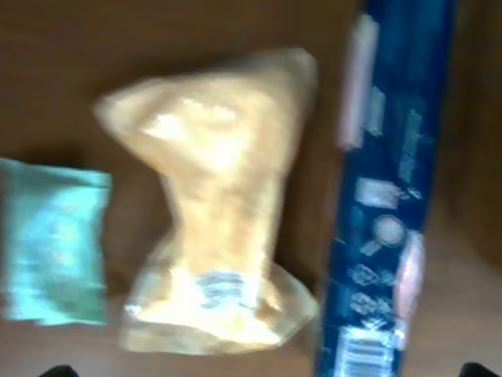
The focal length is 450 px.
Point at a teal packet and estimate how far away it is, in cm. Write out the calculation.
Position in the image: (55, 197)
Edge pixels: (47, 325), (53, 167)
Span in pixels = sqrt((53 - 47)^2 + (325 - 167)^2) = 158 px
True span ≈ 11.4 cm
Depth = focal length * true span / span in pixels = 450 * 11.4 / 158 = 32.5 cm
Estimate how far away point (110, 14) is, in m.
0.331
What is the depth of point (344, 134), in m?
0.269
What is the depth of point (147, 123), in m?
0.301
